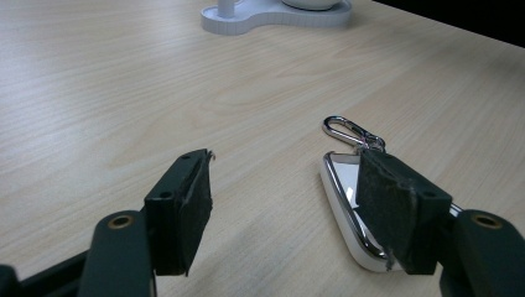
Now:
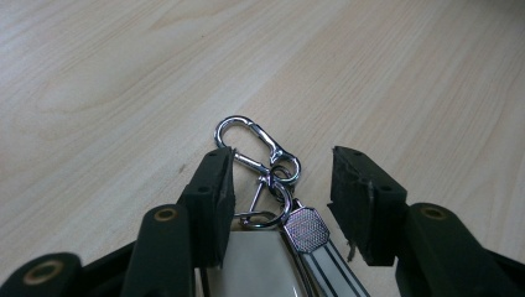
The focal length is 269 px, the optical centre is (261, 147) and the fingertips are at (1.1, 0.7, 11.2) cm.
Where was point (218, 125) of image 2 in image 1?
[325, 119]
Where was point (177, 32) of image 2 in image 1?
[292, 79]
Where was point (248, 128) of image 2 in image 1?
[344, 124]
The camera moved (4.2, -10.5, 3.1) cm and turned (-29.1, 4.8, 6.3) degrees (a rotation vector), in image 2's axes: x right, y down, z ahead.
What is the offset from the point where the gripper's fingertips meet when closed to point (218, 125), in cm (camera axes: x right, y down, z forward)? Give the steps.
Match in image 1: (325, 119)
Lens distortion: small
With the camera's turn undone = (325, 119) rotated by (29.1, -4.8, -6.3) degrees = (300, -47)
Disparity in y = -47 − 125 = -172 px
Pixels from centre = -47 − 147 = -194 px
Depth = (focal length × move down − pixels from centre × move ahead) / disparity = (269 × (-10.5) − (-194) × 3.1) / (-172) = (-2824.5 − (-601.4)) / (-172) = -2223.1 / (-172) = 12.9 cm
Right of the camera = (x − centre x) × depth / focal length = (218 − 261) × 12.9 / 269 = -2.1 cm
Down from the camera = (y − centre y) × depth / focal length = (125 − 147) × 12.9 / 269 = -1.1 cm
Offset = (right, down, depth) − fingertips = (-2.1, -1.1, 12.9) − (1.1, 0.7, 11.2) = (-3.2, -1.8, 1.7) cm
Would closing now pinch that exact spot? no
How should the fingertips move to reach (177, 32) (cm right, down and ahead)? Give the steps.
Match in image 1: (292, 79)
Lens distortion: small
With the camera's turn undone = (292, 79) rotated by (29.1, -4.8, -6.3) degrees = (256, -108)
Disparity in y = -108 − 32 = -140 px
Pixels from centre = -108 − 147 = -255 px
Depth = (focal length × move down − pixels from centre × move ahead) / disparity = (269 × (-10.5) − (-255) × 3.1) / (-140) = (-2824.5 − (-790.5)) / (-140) = -2034 / (-140) = 14.5 cm
Right of the camera = (x − centre x) × depth / focal length = (177 − 261) × 14.5 / 269 = -4.5 cm
Down from the camera = (y − centre y) × depth / focal length = (32 − 147) × 14.5 / 269 = -6.2 cm
Offset = (right, down, depth) − fingertips = (-4.5, -6.2, 14.5) − (1.1, 0.7, 11.2) = (-5.6, -6.9, 3.3) cm
Would closing now pinch that exact spot? no
